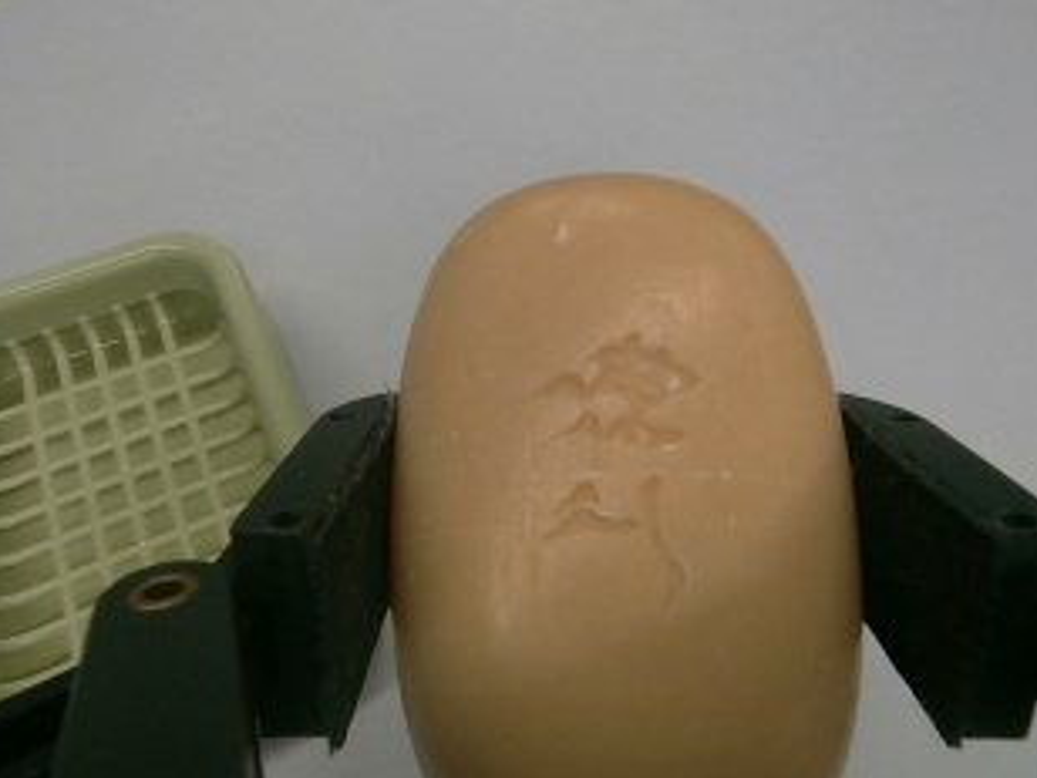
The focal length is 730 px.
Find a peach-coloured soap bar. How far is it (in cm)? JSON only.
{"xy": [627, 607], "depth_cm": 7.2}
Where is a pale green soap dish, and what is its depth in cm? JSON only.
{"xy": [92, 412], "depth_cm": 18.2}
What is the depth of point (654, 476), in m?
0.076
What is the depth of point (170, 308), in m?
0.196
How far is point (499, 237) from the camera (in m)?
0.090
